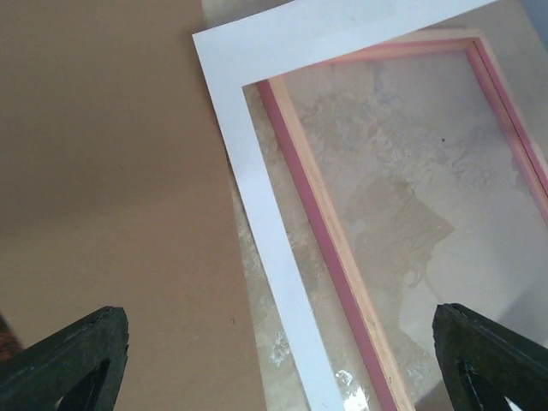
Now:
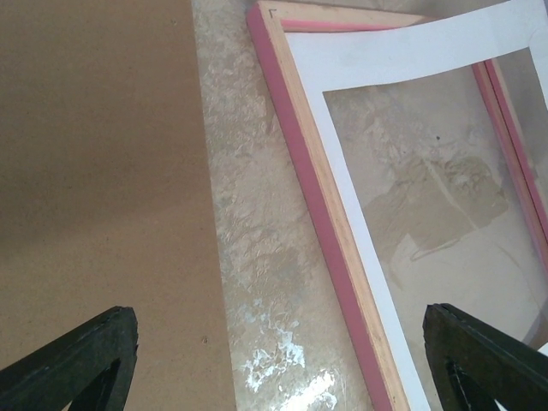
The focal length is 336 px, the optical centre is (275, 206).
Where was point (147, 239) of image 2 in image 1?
[184, 241]
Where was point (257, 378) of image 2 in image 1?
[278, 355]
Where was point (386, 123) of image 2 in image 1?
[389, 131]
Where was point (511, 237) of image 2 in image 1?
[529, 229]
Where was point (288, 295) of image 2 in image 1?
[303, 286]
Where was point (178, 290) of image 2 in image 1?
[210, 282]
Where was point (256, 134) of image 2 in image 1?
[269, 152]
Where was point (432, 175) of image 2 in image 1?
[439, 174]
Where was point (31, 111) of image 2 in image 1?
[95, 150]
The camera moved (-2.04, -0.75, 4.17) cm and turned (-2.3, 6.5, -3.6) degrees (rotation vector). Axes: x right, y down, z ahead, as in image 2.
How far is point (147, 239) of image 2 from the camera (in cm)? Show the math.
In image 1: (184, 241)
Lens distortion: small
With the camera's turn undone = (184, 241) rotated by (2.3, -6.5, 3.6) degrees = (140, 221)
Disparity in y = 221 - 239 = -18 px
Pixels from centre = 221 - 206 = 15 px
Depth = (focal length * move down - pixels from centre * move ahead) / disparity = (336 * (-0.75) - 15 * 4.17) / (-18) = (-252 - 62.55) / (-18) = -314.55 / (-18) = 17.5 cm
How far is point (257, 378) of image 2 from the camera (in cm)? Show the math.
In image 1: (278, 355)
Lens distortion: small
With the camera's turn undone = (278, 355) rotated by (2.3, -6.5, 3.6) degrees = (231, 339)
Disparity in y = 339 - 378 = -39 px
Pixels from centre = 339 - 206 = 133 px
Depth = (focal length * move down - pixels from centre * move ahead) / disparity = (336 * (-0.75) - 133 * 4.17) / (-39) = (-252 - 554.61) / (-39) = -806.61 / (-39) = 20.7 cm
